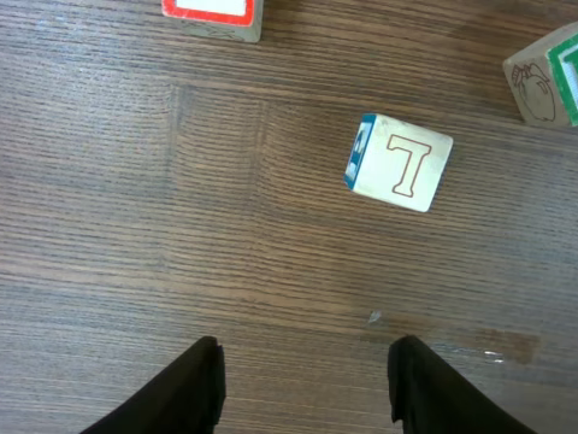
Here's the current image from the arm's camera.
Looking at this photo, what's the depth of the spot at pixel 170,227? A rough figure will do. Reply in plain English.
Looks like 180mm.

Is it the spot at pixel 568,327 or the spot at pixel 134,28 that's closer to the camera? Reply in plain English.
The spot at pixel 134,28 is nearer.

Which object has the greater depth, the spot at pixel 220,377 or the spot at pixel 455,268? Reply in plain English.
The spot at pixel 455,268 is further.

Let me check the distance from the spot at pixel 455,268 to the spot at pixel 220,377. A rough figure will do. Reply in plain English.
Close to 130mm.

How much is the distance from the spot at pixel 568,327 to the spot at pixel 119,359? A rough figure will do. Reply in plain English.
Looks like 227mm.

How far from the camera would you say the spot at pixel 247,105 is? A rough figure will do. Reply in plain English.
Somewhere near 166mm.

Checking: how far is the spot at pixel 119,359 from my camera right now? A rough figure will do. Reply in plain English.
The spot at pixel 119,359 sits about 198mm away.

